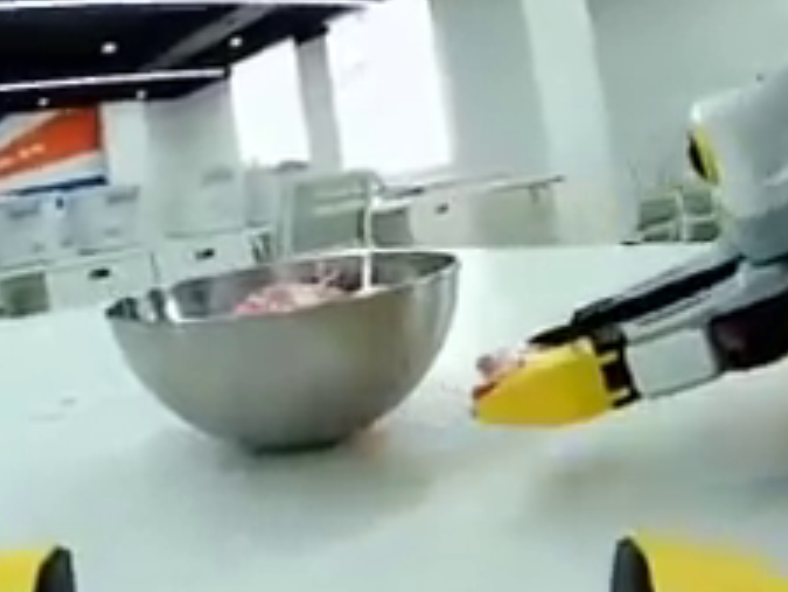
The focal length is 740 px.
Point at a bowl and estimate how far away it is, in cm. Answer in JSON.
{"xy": [260, 380], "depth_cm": 32.8}
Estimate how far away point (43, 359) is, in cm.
72.2
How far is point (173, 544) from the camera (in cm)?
28.6
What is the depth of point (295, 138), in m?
6.110
